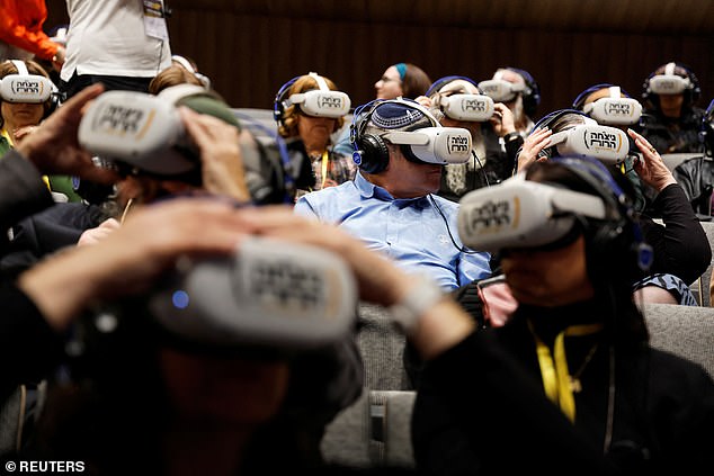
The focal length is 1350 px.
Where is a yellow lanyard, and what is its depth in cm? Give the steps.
Location: (560, 367)
Edge pixels: (565, 415), (567, 328)
Apparent size = √((567 - 565)² + (415 - 328)²) = 87 px
Real size ≈ 10.6 cm
Distance = focal length × real size / apparent size = 1350 × 10.6 / 87 = 164.5 cm
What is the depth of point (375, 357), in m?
2.037
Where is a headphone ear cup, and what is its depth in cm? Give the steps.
Location: (617, 254)
Edge pixels: (592, 236), (644, 274)
Apparent size = √((644 - 592)² + (274 - 236)²) = 64 px
Real size ≈ 7.6 cm
Distance = focal length × real size / apparent size = 1350 × 7.6 / 64 = 160.3 cm
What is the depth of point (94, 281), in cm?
120.9
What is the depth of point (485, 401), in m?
1.356
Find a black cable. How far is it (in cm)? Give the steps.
Location: (449, 228)
Edge pixels: (429, 194), (466, 253)
Apparent size = √((466 - 429)² + (253 - 194)²) = 70 px
Real size ≈ 12.8 cm
Distance = focal length × real size / apparent size = 1350 × 12.8 / 70 = 246.9 cm
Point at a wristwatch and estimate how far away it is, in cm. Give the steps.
Location: (416, 304)
Edge pixels: (396, 325), (434, 281)
Apparent size = √((434 - 396)² + (325 - 281)²) = 58 px
Real size ≈ 5.5 cm
Distance = focal length × real size / apparent size = 1350 × 5.5 / 58 = 128.0 cm
